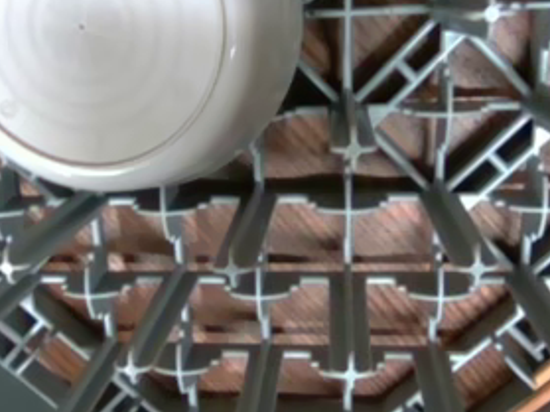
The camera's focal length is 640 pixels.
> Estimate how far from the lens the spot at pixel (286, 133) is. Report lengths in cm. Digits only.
27.0
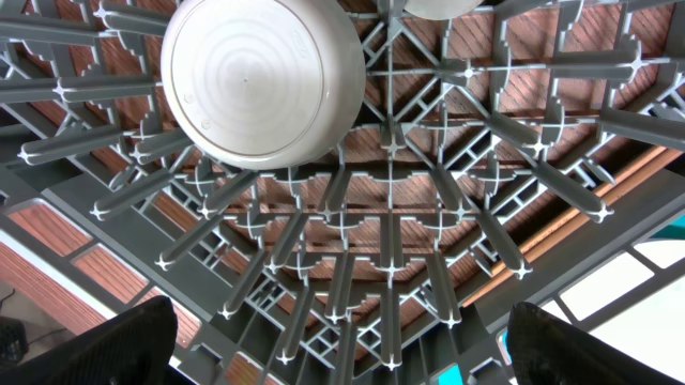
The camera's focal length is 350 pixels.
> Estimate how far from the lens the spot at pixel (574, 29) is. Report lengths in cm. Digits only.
23.5
